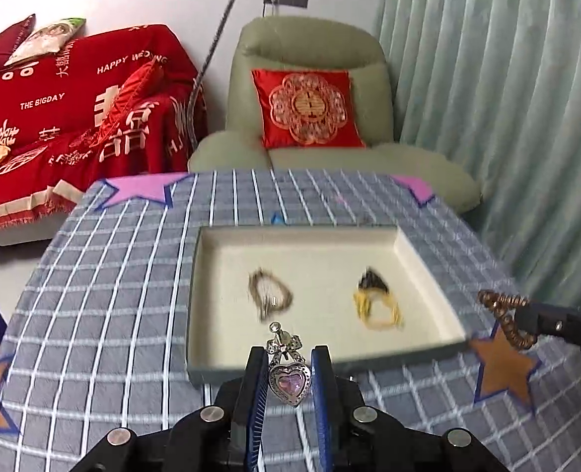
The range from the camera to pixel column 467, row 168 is 1.08 metres.
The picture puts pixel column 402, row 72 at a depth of 1.36 metres.
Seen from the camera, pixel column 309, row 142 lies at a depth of 1.14 metres.
